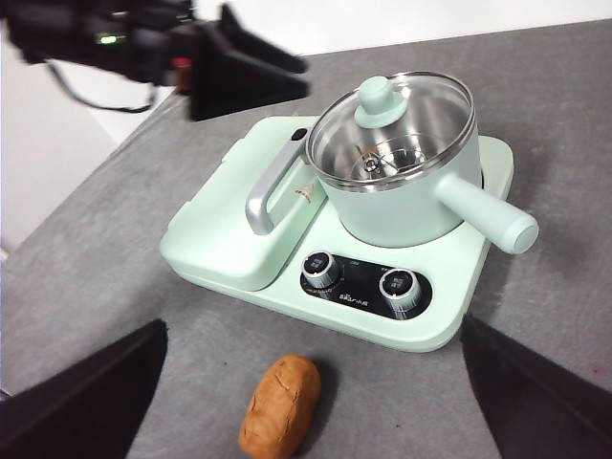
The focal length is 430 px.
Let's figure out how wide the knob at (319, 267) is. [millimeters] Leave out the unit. 32
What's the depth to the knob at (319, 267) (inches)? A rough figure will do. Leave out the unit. 16
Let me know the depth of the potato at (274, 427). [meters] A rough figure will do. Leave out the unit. 0.36
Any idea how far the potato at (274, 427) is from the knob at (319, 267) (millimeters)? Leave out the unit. 144
